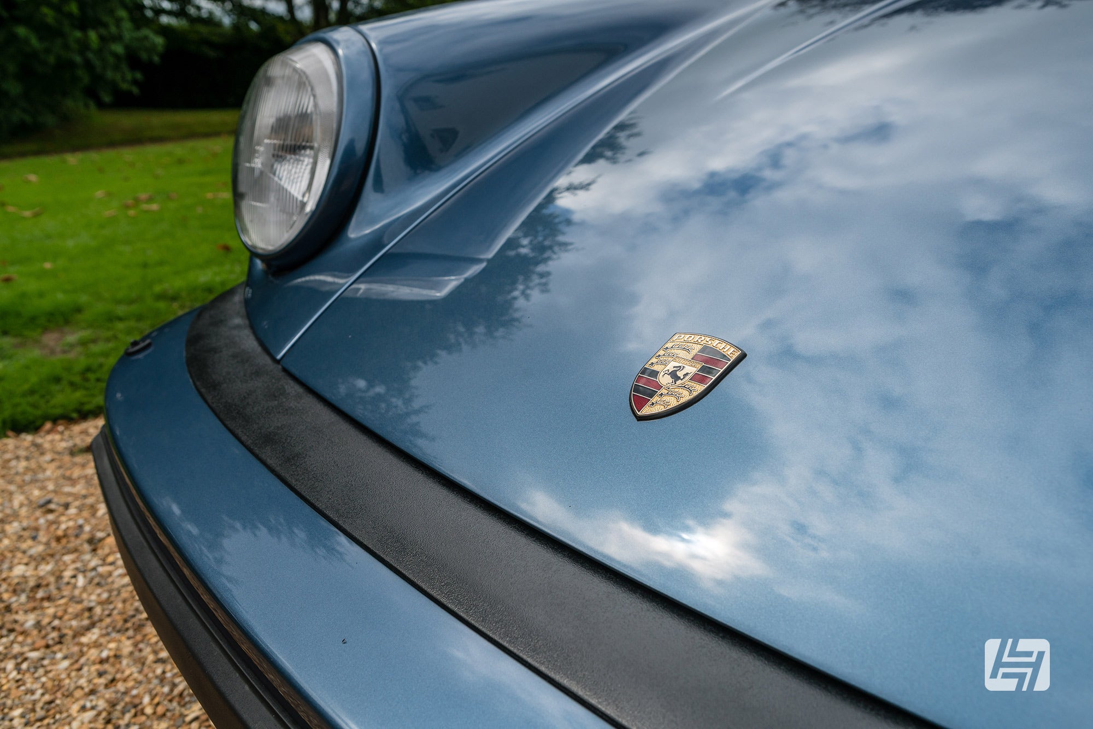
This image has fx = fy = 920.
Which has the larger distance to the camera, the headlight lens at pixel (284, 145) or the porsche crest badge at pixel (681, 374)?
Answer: headlight lens
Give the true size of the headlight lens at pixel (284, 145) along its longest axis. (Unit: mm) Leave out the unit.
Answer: 162
